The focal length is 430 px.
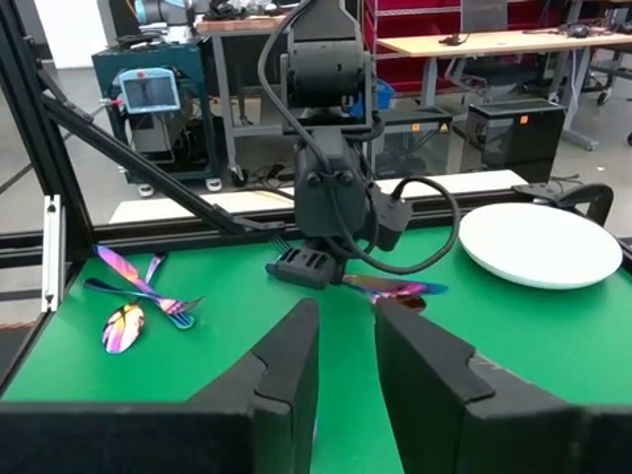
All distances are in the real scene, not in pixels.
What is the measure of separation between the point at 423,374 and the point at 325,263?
0.348m

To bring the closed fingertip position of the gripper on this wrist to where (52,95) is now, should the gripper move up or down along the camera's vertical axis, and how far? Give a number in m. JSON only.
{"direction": "up", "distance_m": 0.186}

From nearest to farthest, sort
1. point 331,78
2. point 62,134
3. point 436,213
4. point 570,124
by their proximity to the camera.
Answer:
point 331,78
point 62,134
point 436,213
point 570,124

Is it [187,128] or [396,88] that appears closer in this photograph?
[187,128]

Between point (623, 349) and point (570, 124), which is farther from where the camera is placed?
point (570, 124)

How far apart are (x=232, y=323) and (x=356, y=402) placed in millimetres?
170

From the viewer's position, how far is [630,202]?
239.3 cm

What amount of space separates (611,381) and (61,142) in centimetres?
65.9

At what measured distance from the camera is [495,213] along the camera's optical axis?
0.620m

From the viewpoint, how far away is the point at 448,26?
11.310 ft

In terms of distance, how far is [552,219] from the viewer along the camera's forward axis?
60.3 centimetres

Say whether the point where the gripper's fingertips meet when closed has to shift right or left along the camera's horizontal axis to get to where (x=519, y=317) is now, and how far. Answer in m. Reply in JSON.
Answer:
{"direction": "right", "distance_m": 0.217}

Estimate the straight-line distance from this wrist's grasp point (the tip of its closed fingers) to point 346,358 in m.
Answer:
0.339

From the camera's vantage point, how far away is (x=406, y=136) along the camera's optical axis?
2.360 meters

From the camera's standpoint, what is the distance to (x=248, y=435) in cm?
3.4

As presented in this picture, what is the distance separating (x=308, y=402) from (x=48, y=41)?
19.204ft

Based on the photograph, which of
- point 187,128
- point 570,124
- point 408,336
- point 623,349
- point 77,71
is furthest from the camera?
point 77,71

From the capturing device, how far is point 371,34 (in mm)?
3339

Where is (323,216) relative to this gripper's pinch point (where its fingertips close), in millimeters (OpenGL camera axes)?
(-2, 36, -250)

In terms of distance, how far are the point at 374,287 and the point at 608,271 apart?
26.8cm

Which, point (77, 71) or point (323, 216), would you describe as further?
point (77, 71)

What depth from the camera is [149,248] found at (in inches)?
23.80

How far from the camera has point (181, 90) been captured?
241.6 centimetres

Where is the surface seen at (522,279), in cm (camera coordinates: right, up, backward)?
(24.2, -5.0, -50.3)

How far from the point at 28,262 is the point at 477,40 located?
311.6 cm

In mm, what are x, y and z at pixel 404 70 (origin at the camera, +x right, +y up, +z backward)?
(715, 1342, -3440)

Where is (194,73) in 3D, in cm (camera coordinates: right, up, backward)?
(-68.7, 92.3, -237.8)
